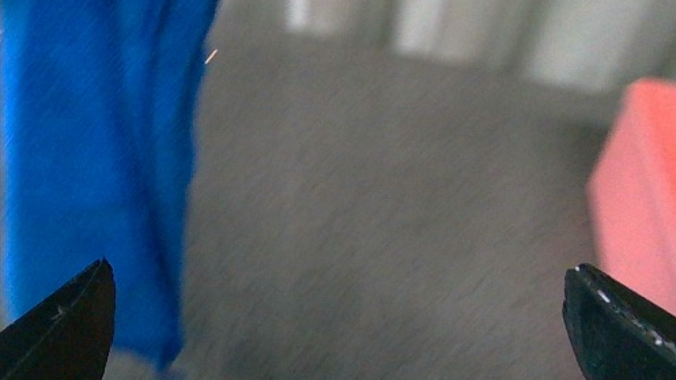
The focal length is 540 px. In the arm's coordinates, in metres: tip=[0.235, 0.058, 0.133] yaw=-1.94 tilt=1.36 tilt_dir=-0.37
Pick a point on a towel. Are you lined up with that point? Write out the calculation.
Towel: at (94, 121)
Going straight down, the gripper lands: below the image
Offset right in the image ~ -0.068 m
Offset up in the image ~ 0.074 m
Image right, in the arm's axes = (cos(yaw), sin(yaw)) = (cos(-1.94), sin(-1.94)) = (-0.361, -0.933)
Image up, in the arm's axes = (-sin(yaw), cos(yaw)) = (0.933, -0.361)
Move = offset right * image right + offset up * image up = -0.068 * (-0.361, -0.933) + 0.074 * (0.933, -0.361) = (0.094, 0.037) m
Goal = tip + move = (0.235, 0.058) + (0.094, 0.037) = (0.329, 0.095) m
Length of the move = sqrt(0.094**2 + 0.037**2) = 0.101 m
Lined up (within 0.02 m)? 0.101 >= 0.02, so no
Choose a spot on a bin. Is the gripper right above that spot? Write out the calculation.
Bin: at (665, 192)
Going straight down, the gripper lands: below the image
Offset right in the image ~ 0.223 m
Offset up in the image ~ 0.168 m
Image right, in the arm's axes = (cos(yaw), sin(yaw)) = (cos(-1.94), sin(-1.94)) = (-0.361, -0.933)
Image up, in the arm's axes = (-sin(yaw), cos(yaw)) = (0.933, -0.361)
Move = offset right * image right + offset up * image up = 0.223 * (-0.361, -0.933) + 0.168 * (0.933, -0.361) = (0.076, -0.269) m
Goal = tip + move = (0.235, 0.058) + (0.076, -0.269) = (0.311, -0.211) m
Length of the move = sqrt(0.076**2 + (-0.269)**2) = 0.280 m
Lined up (within 0.02 m)? 0.280 >= 0.02, so no
